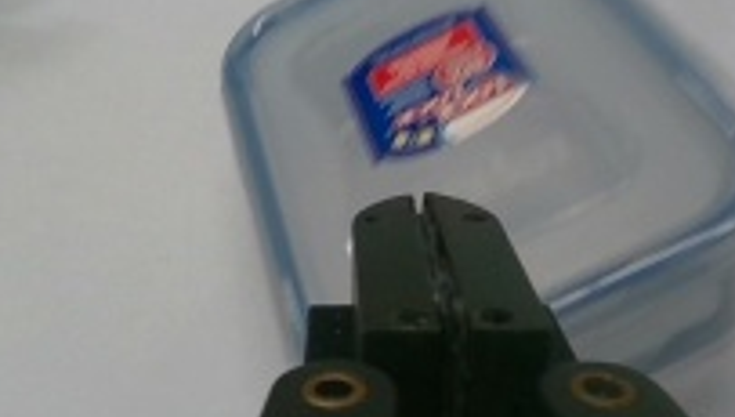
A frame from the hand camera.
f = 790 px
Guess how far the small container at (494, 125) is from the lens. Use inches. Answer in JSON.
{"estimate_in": 6}
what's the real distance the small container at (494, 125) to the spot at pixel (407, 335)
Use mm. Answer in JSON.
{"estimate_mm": 88}
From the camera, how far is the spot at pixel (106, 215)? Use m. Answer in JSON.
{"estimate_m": 0.27}
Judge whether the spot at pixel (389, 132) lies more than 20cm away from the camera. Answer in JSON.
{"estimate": false}
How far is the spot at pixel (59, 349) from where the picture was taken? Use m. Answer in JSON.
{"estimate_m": 0.25}
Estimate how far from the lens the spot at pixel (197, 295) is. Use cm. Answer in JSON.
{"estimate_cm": 24}
